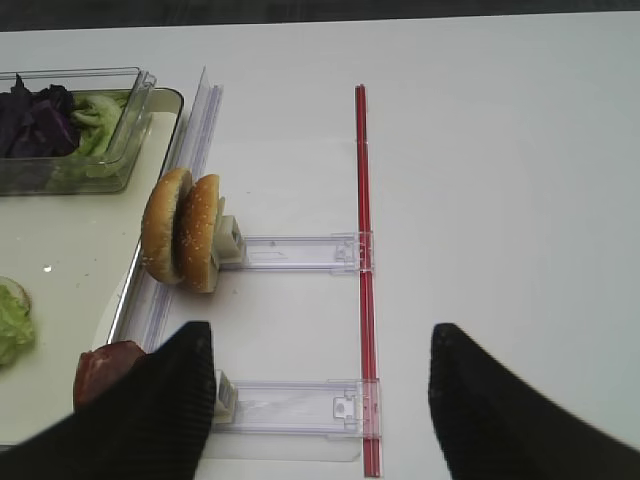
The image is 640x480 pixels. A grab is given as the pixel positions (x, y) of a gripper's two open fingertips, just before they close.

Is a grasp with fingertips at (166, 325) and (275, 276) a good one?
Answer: No

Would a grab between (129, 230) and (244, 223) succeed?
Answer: Yes

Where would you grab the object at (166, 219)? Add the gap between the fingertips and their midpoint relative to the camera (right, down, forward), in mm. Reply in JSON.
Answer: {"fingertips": [[129, 253], [236, 192]], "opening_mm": 89, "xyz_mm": [-102, -3, 363]}

